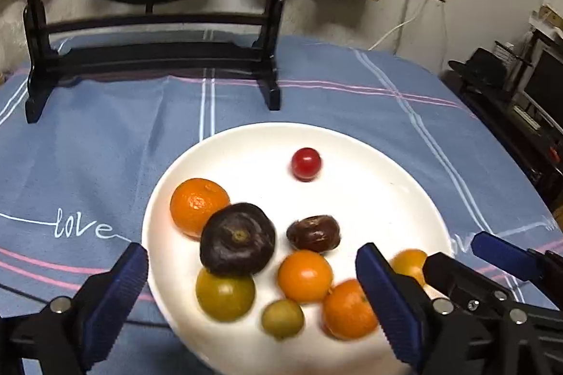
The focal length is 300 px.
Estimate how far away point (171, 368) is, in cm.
14.9
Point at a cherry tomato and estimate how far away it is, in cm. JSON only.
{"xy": [306, 164], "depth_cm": 27.3}
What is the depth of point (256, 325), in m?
0.180
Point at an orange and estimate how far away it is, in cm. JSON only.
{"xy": [198, 206], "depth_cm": 20.5}
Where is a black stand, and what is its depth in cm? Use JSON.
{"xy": [154, 54], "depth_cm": 37.9}
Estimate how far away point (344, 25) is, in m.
0.999
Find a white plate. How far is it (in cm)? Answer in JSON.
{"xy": [203, 158], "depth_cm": 26.2}
